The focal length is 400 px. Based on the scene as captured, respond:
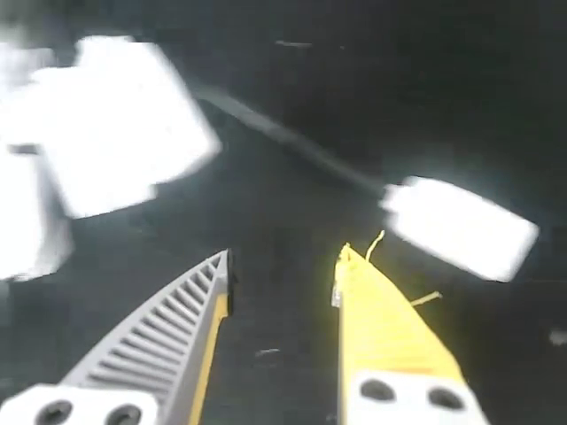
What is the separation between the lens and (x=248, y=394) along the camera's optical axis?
0.670 ft

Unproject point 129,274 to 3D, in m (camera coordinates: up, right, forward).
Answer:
(-0.033, -0.069, 0.194)

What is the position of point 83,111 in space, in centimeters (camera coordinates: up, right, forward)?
(4.0, -8.0, 17.1)

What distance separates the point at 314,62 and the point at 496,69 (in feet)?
0.279

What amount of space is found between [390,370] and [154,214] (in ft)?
0.454

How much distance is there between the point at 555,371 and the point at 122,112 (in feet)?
0.804

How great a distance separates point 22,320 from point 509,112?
0.252 metres

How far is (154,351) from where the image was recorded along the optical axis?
0.088m

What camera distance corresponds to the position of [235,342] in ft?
0.658

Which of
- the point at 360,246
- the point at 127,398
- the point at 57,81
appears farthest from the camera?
the point at 360,246

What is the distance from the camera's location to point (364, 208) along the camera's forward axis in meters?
0.194

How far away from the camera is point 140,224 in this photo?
0.628 feet

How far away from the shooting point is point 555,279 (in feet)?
0.657

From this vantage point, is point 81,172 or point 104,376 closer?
point 104,376

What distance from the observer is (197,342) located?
9.3cm

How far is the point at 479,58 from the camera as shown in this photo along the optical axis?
0.188m

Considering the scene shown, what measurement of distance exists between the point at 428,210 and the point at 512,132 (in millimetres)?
54

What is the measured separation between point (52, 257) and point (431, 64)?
0.198m

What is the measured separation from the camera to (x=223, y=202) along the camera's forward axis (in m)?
0.192

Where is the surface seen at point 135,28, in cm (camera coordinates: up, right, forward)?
(8.0, -6.2, 18.1)

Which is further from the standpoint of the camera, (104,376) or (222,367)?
(222,367)

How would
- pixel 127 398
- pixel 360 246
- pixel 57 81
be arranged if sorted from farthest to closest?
pixel 360 246, pixel 57 81, pixel 127 398

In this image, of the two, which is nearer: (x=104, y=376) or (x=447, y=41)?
(x=104, y=376)
